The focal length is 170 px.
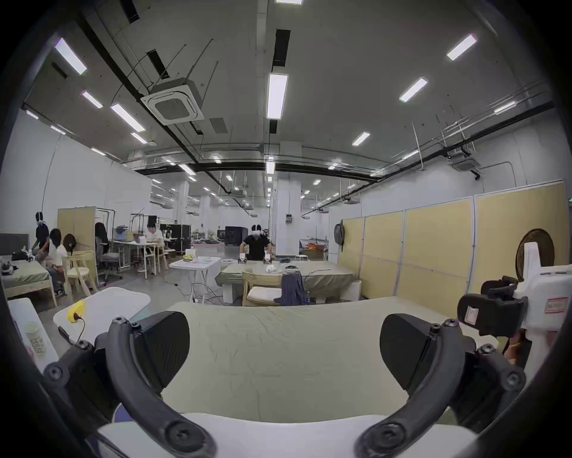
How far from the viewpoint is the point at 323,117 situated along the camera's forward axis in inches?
205.78

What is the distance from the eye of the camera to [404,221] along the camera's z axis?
1.780m

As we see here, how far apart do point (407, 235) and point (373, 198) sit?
295.59 inches

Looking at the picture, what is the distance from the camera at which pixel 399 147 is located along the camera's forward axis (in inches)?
241.72

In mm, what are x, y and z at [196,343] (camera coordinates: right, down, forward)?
(-460, 584, 666)

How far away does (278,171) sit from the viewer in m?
6.624

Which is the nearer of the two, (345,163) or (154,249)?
(154,249)

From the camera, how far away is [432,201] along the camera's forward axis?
4560 mm

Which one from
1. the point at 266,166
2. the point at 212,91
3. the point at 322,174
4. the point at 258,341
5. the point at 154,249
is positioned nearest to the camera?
the point at 258,341

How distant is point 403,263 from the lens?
1.725 meters

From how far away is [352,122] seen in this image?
529.1 centimetres

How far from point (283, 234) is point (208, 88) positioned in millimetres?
6073

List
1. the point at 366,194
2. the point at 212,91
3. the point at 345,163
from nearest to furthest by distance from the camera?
1. the point at 212,91
2. the point at 345,163
3. the point at 366,194

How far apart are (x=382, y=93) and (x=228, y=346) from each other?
6.345 metres

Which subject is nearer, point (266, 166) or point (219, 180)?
point (266, 166)

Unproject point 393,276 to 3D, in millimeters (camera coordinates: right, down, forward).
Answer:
(1393, 609, 1873)

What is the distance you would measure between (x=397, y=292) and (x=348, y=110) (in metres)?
5.740

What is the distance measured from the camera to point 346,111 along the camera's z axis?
4.716 meters

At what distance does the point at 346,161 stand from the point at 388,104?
13.200 ft

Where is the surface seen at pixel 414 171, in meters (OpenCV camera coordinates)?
(5.246, -2.392, 5.347)

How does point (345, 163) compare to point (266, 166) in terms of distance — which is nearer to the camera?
point (266, 166)

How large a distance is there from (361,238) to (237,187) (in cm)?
719.6

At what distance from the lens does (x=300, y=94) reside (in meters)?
4.148
